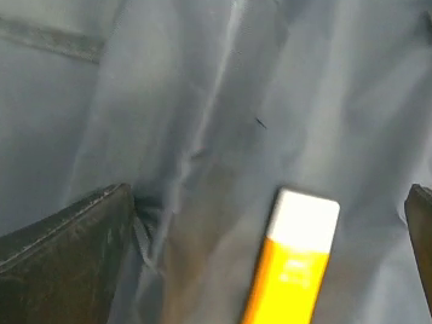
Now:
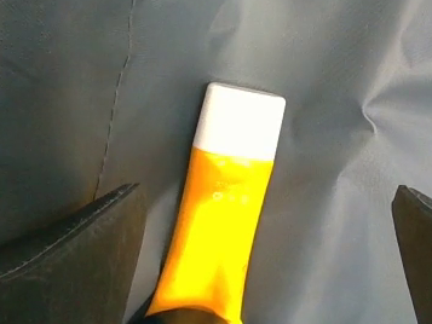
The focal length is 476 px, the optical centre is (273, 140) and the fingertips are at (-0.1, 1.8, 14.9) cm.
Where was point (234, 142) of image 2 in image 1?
[298, 234]
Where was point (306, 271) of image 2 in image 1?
out of view
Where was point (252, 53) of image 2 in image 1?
[313, 167]
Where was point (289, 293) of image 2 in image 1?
out of view
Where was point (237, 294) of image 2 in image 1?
out of view
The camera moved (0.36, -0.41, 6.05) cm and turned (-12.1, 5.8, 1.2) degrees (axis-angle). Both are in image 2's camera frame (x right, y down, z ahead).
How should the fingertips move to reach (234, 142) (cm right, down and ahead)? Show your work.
Same point in image 1: (298, 234)
Lens distortion: small
With the camera's turn undone = (298, 234) rotated by (12.1, -5.8, -1.2) degrees = (250, 132)
Shift in x = 250 - 234 = 16 px
Pixels from centre = 250 - 273 = -23 px
Depth = (focal length × move right - pixels from centre × move ahead) / shift = (476 × 0.36 - (-23) × 6.05) / 16 = (171.36 - (-139.15)) / 16 = 310.51 / 16 = 19.4 cm
Right of the camera = (x - centre x) × depth / focal length = (234 - 273) × 19.4 / 476 = -1.6 cm
Down from the camera = (y - centre y) × depth / focal length = (142 - 140) × 19.4 / 476 = 0.1 cm
From the fingertips = (right, down, depth) - fingertips = (-1.6, 0.1, 19.4) - (-0.1, 1.8, 14.9) = (-1.5, -1.7, 4.5) cm
Would closing now pinch that exact spot? no
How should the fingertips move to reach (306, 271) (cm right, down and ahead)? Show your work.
Same point in image 1: out of view, so can't triangulate
Depth ≈ 21.8 cm
Right of the camera = (x - centre x) × depth / focal length = (306 - 273) × 21.8 / 476 = 1.5 cm
Down from the camera = (y - centre y) × depth / focal length = (271 - 140) × 21.8 / 476 = 6.0 cm
From the fingertips = (right, down, depth) - fingertips = (1.5, 6.0, 21.8) - (-0.1, 1.8, 14.9) = (1.6, 4.2, 6.9) cm
Would closing now pinch that exact spot? no
